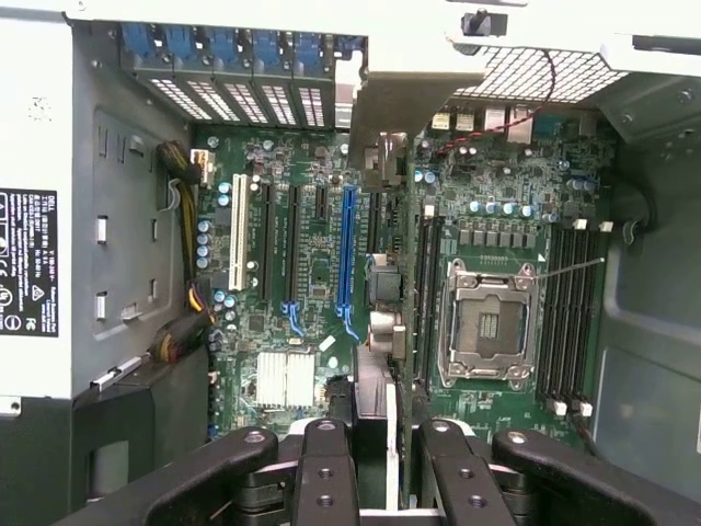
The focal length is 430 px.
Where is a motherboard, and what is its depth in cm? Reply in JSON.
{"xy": [302, 258], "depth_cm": 33.4}
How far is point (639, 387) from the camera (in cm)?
29.9
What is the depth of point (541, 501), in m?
0.097
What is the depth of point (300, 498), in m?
0.075
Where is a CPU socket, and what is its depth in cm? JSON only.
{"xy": [487, 309], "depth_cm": 33.8}
